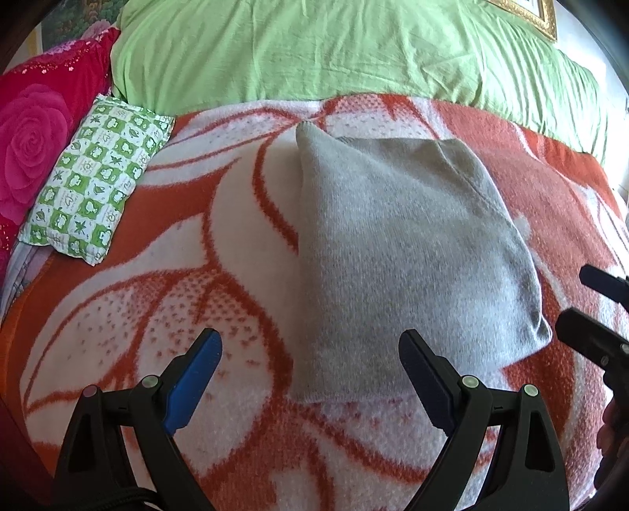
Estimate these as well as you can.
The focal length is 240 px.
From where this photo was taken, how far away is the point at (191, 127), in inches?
16.4 inches.
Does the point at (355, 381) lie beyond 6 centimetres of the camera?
Yes.
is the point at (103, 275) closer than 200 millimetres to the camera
No.
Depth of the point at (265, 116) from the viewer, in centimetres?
41.0 centimetres.
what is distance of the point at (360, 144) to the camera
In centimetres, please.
29.2 centimetres.
